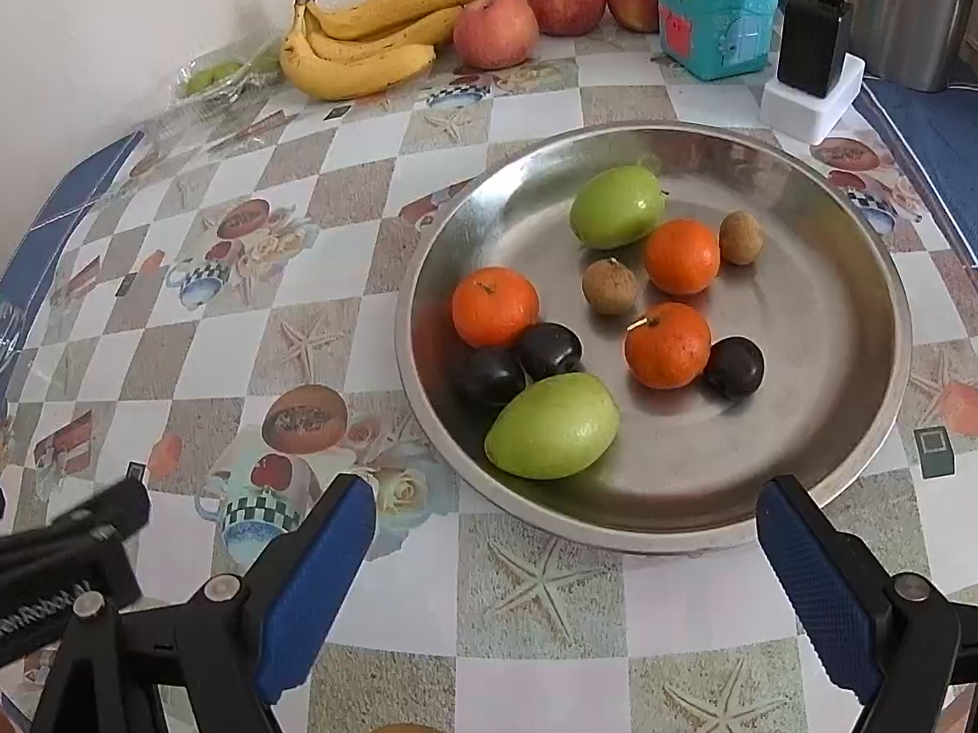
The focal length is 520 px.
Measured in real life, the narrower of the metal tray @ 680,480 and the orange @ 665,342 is the orange.
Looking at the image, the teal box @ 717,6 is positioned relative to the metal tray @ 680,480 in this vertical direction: up.
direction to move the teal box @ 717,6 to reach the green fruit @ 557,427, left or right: left
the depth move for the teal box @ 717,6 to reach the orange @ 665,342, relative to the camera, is closer
